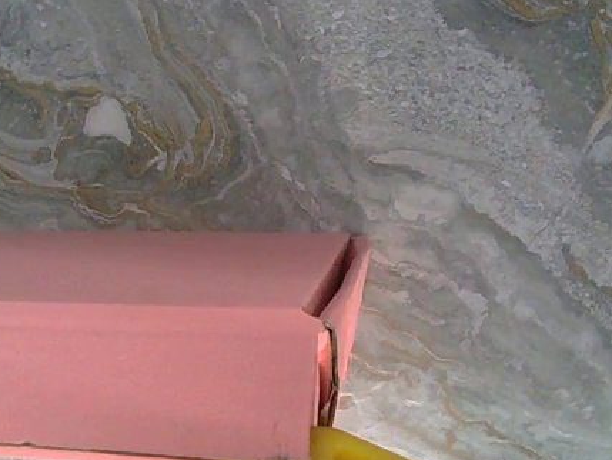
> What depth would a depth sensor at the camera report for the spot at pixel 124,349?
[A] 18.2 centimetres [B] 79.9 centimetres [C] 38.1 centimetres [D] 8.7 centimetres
D
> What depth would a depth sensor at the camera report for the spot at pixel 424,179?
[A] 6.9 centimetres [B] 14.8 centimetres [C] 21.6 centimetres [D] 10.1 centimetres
C
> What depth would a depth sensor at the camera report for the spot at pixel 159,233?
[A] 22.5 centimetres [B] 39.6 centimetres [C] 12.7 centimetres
A
